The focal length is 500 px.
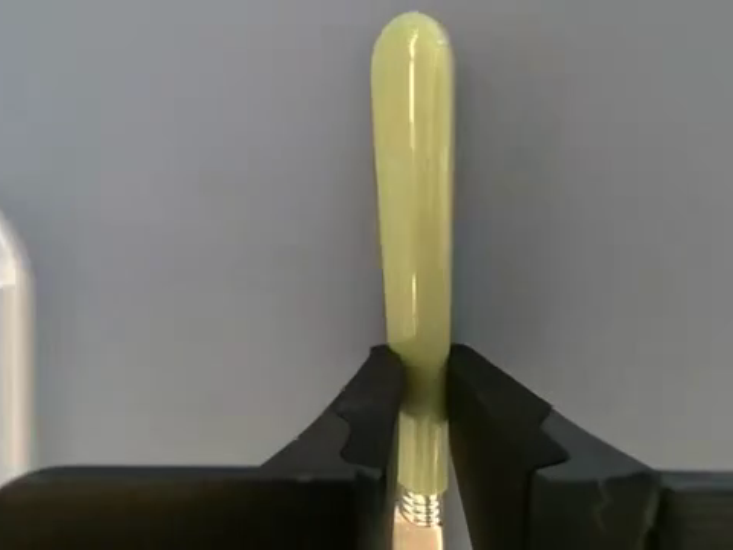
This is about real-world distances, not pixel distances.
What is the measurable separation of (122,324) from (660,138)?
0.436 ft

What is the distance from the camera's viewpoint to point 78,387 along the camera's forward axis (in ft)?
0.451

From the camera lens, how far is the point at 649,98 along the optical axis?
9.6 centimetres

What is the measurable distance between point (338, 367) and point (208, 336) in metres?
0.034

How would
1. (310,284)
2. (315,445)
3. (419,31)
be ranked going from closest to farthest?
(315,445) < (419,31) < (310,284)

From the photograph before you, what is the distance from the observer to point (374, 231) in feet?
0.367

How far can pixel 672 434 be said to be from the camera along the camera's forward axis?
0.365ft

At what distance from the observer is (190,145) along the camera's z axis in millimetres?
115

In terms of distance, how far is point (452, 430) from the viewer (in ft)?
0.306

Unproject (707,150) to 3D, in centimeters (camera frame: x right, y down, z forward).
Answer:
(6.7, -2.5, 9.6)

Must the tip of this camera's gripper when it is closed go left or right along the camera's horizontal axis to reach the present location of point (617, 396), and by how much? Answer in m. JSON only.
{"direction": "right", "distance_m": 0.046}

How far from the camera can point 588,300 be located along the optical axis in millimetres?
107

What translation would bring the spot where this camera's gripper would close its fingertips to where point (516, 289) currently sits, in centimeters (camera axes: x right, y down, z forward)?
(2.2, -1.7, 0.0)

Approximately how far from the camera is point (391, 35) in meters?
0.095

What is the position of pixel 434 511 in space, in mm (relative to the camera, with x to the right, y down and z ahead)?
(16, 54, 112)

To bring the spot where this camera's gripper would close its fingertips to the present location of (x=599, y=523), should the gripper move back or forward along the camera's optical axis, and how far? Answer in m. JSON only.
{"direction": "back", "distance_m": 0.064}

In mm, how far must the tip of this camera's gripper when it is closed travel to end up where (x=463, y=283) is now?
21

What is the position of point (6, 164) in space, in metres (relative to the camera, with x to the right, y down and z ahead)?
(-0.090, -0.028, 0.124)

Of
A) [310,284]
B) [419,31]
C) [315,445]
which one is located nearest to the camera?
[315,445]

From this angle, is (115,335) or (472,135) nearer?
(472,135)

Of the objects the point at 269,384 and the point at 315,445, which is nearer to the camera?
the point at 315,445

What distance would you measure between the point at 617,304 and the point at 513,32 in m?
0.061

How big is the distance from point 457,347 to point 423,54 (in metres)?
0.059

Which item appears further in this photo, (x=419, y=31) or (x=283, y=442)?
(x=283, y=442)

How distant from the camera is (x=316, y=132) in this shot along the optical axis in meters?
0.109

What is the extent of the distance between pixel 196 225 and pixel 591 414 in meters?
0.104
